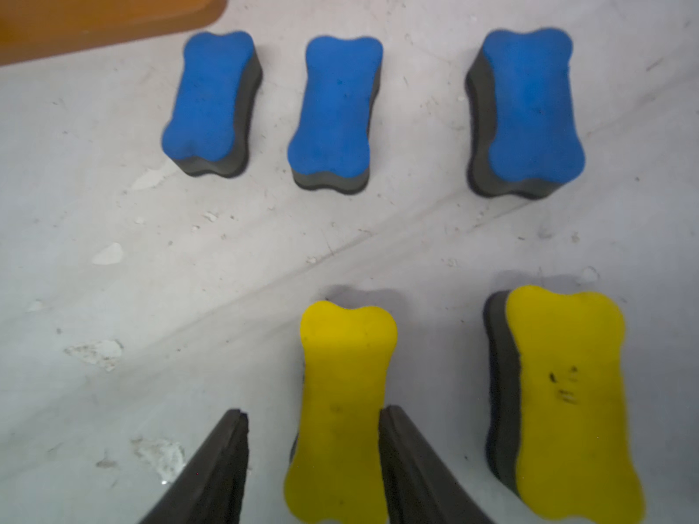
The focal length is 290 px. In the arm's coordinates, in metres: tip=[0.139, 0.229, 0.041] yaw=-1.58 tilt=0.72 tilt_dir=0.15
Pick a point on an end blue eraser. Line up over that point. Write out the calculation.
End blue eraser: pixel (526, 143)
Going straight down, the gripper lands at: (317, 413)
Offset right in the picture ≈ 0.086 m
Offset up in the picture ≈ 0.098 m
Picture right, in the arm's axes = (cos(yaw), sin(yaw)) = (cos(-1.58), sin(-1.58)) = (-0.009, -1.000)
Picture up, in the arm's axes = (-sin(yaw), cos(yaw)) = (1.000, -0.009)
Move = offset right × picture right + offset up × picture up = 0.086 × (-0.009, -1.000) + 0.098 × (1.000, -0.009) = (0.097, -0.087) m
Target = tip + move = (0.139, 0.229) + (0.097, -0.087) = (0.236, 0.142) m
Distance to move = √(0.097² + (-0.087)²) = 0.130 m
Lined up before the move (within 0.02 m)? 0.130 ≥ 0.02, so no
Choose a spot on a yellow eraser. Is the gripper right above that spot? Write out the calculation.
Yellow eraser: pixel (348, 339)
Going straight down, the gripper lands at: (317, 413)
Offset right in the picture ≈ 0.012 m
Offset up in the picture ≈ 0.025 m
Picture right, in the arm's axes = (cos(yaw), sin(yaw)) = (cos(-1.58), sin(-1.58)) = (-0.009, -1.000)
Picture up, in the arm's axes = (-sin(yaw), cos(yaw)) = (1.000, -0.009)
Move = offset right × picture right + offset up × picture up = 0.012 × (-0.009, -1.000) + 0.025 × (1.000, -0.009) = (0.025, -0.012) m
Target = tip + move = (0.139, 0.229) + (0.025, -0.012) = (0.164, 0.217) m
Distance to move = √(0.025² + (-0.012)²) = 0.028 m
Lined up (within 0.02 m)? 0.028 ≥ 0.02, so no
